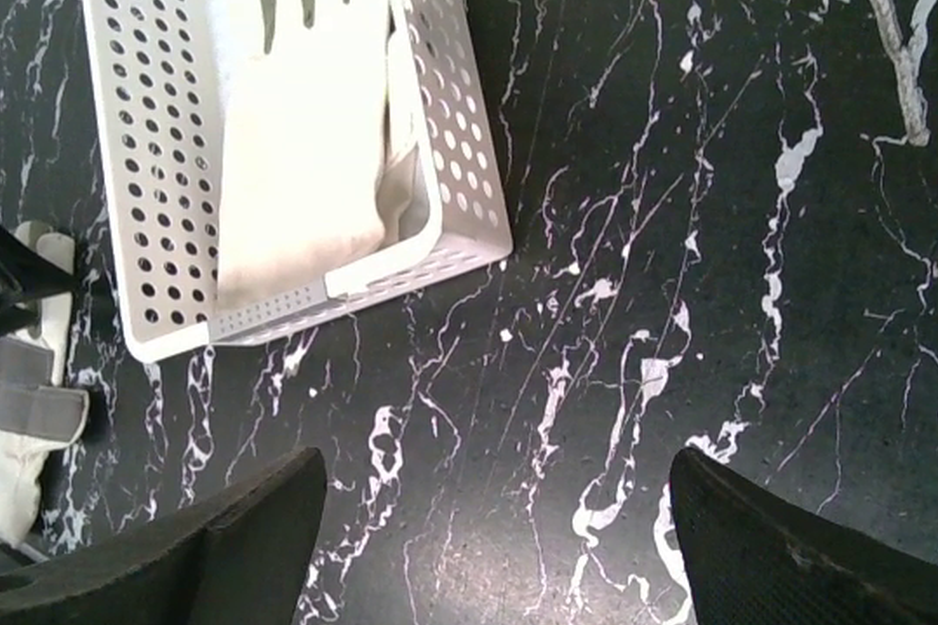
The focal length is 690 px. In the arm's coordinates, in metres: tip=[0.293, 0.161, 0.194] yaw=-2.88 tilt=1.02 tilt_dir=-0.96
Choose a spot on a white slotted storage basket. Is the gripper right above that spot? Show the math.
White slotted storage basket: at (173, 26)
Where the gripper would land: (698, 440)
Offset right in the picture ≈ -0.316 m
Offset up in the picture ≈ 0.258 m
Picture right, in the arm's axes = (cos(yaw), sin(yaw)) = (cos(-2.88), sin(-2.88)) = (-0.966, -0.259)
Picture up, in the arm's axes = (-sin(yaw), cos(yaw)) = (0.259, -0.966)
Move = offset right · picture right + offset up · picture up = -0.316 · (-0.966, -0.259) + 0.258 · (0.259, -0.966) = (0.372, -0.167) m
New position = tip + move = (0.293, 0.161) + (0.372, -0.167) = (0.665, -0.006) m
Distance to move = √(0.372² + (-0.167)²) = 0.408 m
Lined up (within 0.02 m)? 0.408 ≥ 0.02, so no
